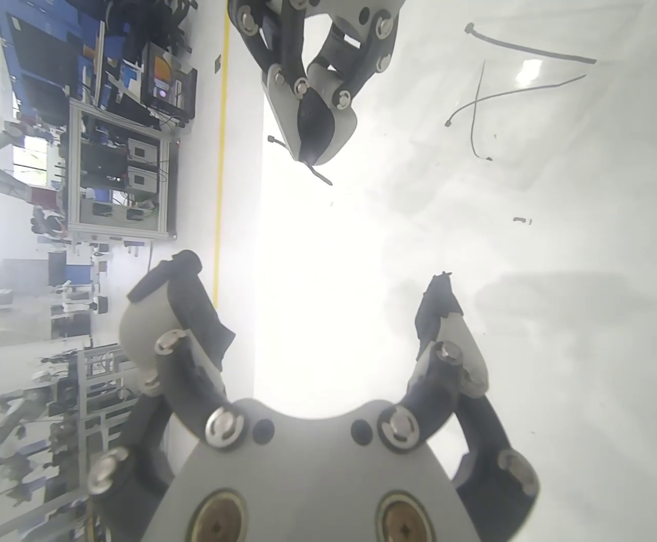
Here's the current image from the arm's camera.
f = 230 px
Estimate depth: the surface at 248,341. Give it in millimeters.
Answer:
1744 mm
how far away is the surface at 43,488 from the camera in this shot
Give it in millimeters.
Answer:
2568 mm
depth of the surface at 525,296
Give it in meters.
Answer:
0.185 m
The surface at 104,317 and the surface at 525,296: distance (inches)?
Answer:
215.8 in
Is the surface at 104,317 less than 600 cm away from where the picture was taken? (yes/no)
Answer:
yes
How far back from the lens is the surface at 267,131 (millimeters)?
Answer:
429 mm
